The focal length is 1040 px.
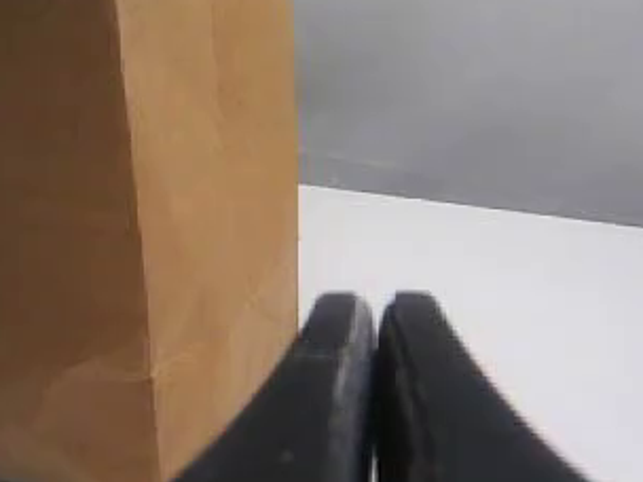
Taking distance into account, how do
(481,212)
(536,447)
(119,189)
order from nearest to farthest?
(536,447) → (119,189) → (481,212)

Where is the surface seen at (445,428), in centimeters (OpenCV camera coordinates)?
(1.0, 1.5, 8.7)

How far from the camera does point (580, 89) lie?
76.6cm

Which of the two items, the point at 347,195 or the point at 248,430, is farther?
the point at 347,195

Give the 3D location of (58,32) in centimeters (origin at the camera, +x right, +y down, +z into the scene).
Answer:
(-8.8, -7.0, 34.8)

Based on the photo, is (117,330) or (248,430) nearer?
(248,430)

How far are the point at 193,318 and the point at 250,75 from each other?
0.344 ft

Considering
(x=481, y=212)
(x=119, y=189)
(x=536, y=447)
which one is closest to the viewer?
(x=536, y=447)

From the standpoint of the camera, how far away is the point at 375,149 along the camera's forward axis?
2.794 feet

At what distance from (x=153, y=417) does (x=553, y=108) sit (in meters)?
0.455

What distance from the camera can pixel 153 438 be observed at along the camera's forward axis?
1.451ft

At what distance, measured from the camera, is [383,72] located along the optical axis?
820mm

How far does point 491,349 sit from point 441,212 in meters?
0.188

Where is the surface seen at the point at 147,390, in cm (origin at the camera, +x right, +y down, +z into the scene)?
(-7.0, 5.9, 43.0)

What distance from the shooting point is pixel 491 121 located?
0.803m

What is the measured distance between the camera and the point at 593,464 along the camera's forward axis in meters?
0.487

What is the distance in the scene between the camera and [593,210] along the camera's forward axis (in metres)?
0.803

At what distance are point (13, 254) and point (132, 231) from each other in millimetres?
57

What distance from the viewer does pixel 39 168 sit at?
383 mm

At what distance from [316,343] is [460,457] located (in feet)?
0.085

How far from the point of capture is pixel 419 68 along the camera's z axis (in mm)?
807

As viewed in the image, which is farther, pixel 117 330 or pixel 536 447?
pixel 117 330

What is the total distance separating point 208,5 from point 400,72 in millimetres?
438
